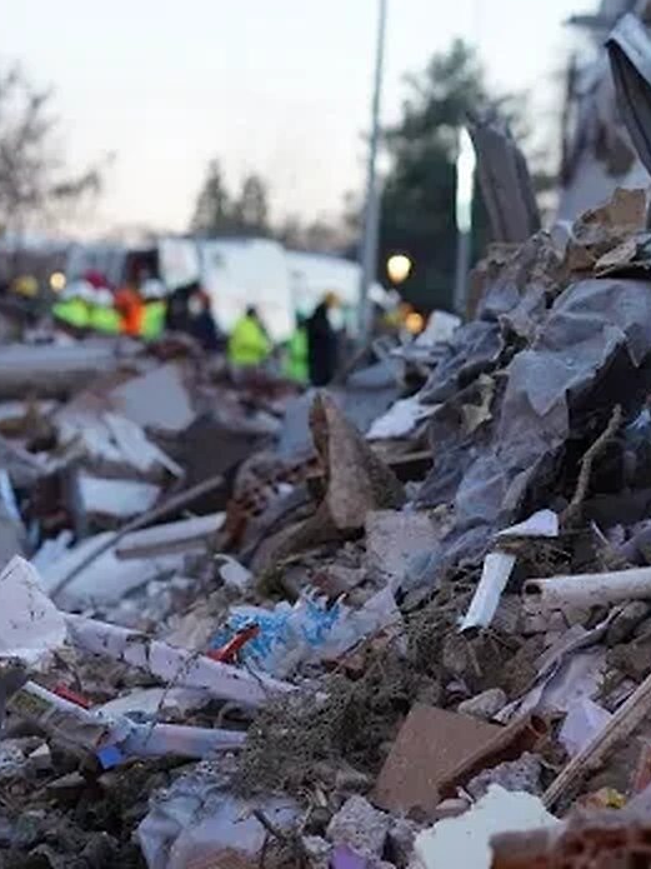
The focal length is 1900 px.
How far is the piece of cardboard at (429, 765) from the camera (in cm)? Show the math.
Edge pixels: (453, 710), (405, 813)
Physical size ≈ 26.0 cm
Apparent size = √((453 − 405)² + (813 − 710)²) = 114 px
Depth = focal length × physical size / apparent size = 1900 × 26.0 / 114 = 433.3 cm
